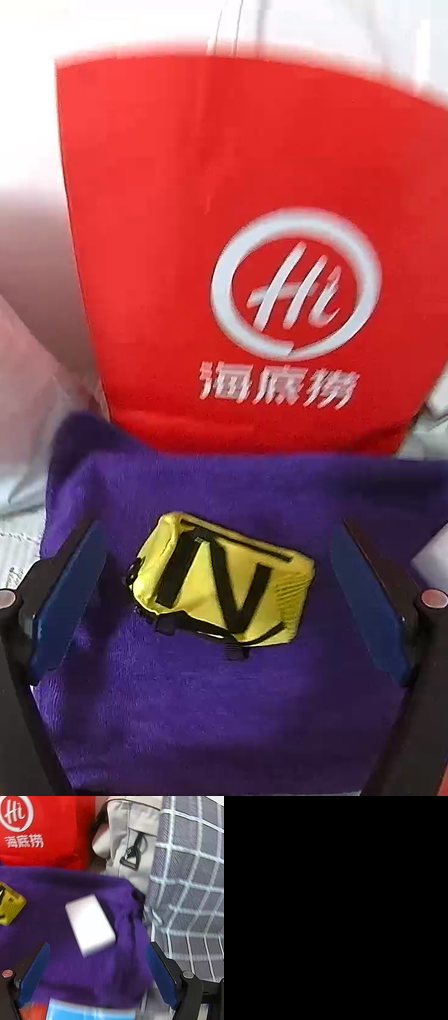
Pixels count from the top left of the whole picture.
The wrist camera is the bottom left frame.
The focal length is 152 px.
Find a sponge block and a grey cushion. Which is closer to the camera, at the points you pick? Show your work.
Sponge block: at (91, 924), depth ~ 20.8 cm
Grey cushion: at (209, 884), depth ~ 16.8 cm
Comparison: 16.8 < 20.8
Closer to the camera: grey cushion
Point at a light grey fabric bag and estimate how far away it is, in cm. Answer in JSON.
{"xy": [131, 834], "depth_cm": 21.9}
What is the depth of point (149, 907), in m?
0.198
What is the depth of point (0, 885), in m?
0.272
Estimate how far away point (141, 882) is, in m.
0.245
